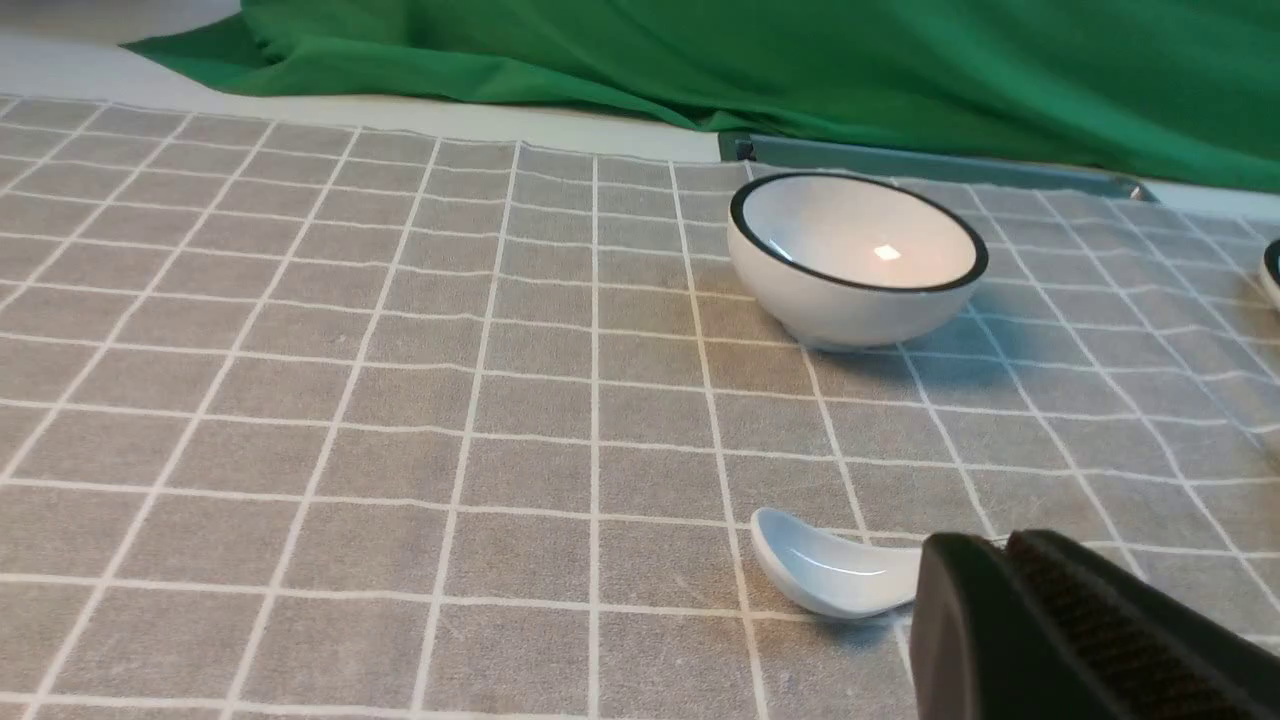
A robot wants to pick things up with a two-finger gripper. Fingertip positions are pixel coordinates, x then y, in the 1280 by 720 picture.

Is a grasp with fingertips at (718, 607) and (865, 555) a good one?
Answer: No

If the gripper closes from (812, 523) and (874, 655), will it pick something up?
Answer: Yes

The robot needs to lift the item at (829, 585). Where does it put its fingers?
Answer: [[812, 521], [865, 659]]

